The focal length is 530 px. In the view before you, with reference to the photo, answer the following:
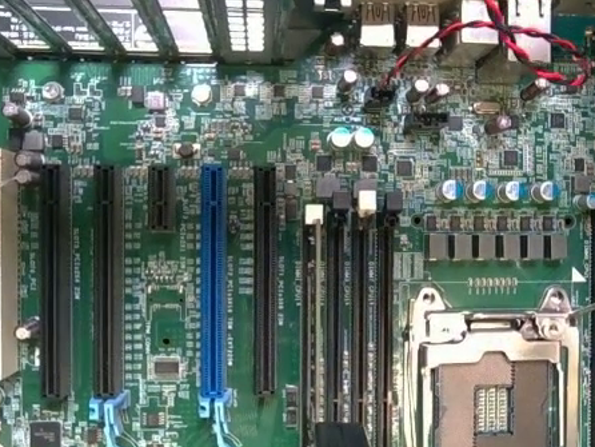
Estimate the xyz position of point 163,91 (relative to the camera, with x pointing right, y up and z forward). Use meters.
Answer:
(-0.054, 0.053, 0.214)

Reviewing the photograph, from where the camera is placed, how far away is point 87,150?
0.211m

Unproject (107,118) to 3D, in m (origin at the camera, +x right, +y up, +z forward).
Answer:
(-0.076, 0.042, 0.212)

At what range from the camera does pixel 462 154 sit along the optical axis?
0.222 m

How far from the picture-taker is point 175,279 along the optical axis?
21.2cm

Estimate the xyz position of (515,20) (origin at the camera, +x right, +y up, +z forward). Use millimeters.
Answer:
(80, 75, 194)

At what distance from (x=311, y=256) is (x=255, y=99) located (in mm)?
68

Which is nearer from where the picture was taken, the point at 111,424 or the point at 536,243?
the point at 111,424

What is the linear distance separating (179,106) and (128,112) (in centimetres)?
2.0

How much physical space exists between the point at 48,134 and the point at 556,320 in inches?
8.74

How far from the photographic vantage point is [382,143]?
0.721ft

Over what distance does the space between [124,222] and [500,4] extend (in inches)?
6.57

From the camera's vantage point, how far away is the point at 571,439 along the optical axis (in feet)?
0.719

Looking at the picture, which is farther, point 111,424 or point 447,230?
point 447,230

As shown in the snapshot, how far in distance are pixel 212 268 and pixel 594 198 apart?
0.161 meters

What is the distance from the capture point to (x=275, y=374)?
21.3 centimetres

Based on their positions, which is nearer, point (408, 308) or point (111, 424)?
point (111, 424)

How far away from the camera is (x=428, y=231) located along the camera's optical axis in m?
0.219

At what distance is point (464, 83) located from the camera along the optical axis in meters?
0.223

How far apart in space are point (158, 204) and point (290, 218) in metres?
0.053

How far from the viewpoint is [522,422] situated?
0.218m
